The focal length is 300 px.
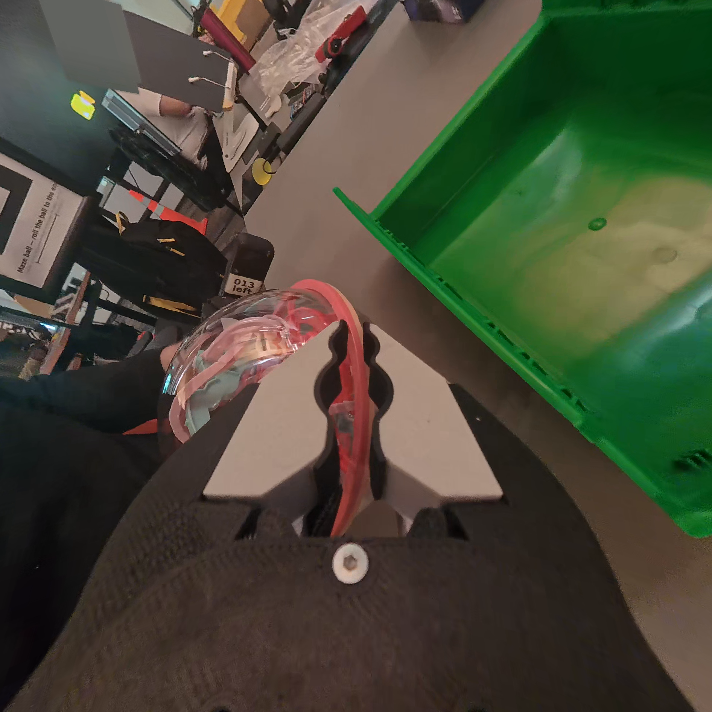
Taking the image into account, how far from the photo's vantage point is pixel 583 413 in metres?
0.101

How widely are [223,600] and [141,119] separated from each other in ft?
6.404

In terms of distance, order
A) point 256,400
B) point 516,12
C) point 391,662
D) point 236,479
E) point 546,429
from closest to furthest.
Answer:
point 391,662, point 236,479, point 256,400, point 546,429, point 516,12

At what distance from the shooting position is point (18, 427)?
327 mm

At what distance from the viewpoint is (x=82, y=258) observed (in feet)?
1.992

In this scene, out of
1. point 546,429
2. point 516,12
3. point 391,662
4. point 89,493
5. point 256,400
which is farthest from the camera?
point 516,12

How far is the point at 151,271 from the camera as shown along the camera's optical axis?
1135mm

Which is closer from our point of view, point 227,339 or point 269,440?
point 269,440

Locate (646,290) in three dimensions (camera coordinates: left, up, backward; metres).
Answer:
(-0.170, 0.039, -0.179)

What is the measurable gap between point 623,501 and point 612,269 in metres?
0.137

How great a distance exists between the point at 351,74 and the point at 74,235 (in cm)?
61.0

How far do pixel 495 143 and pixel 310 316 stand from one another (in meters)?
0.254

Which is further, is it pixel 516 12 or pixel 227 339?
pixel 516 12

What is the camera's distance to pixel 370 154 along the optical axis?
42.3cm

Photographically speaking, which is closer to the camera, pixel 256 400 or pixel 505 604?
pixel 505 604

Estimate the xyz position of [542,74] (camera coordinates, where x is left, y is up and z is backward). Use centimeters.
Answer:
(-15.4, 23.4, -25.2)

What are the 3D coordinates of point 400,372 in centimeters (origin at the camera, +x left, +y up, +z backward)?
(-1.5, -0.6, -10.0)

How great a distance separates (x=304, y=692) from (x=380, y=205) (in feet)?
1.028

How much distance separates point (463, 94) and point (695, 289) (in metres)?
0.317

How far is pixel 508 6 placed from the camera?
0.339 m

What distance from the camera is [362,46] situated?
22.45 inches

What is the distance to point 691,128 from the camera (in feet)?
0.626

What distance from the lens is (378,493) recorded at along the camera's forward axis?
0.083 meters
